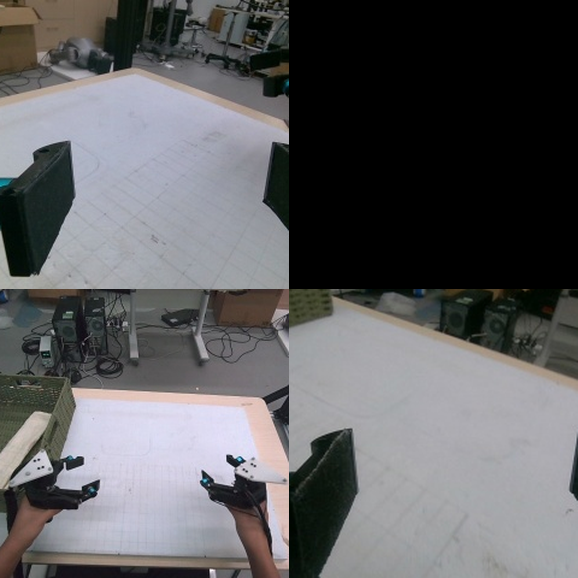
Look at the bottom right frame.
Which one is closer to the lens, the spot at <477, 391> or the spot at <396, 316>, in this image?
The spot at <477, 391>
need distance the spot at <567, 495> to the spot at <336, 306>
52.4 centimeters
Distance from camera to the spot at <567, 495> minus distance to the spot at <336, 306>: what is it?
-31.3 centimeters
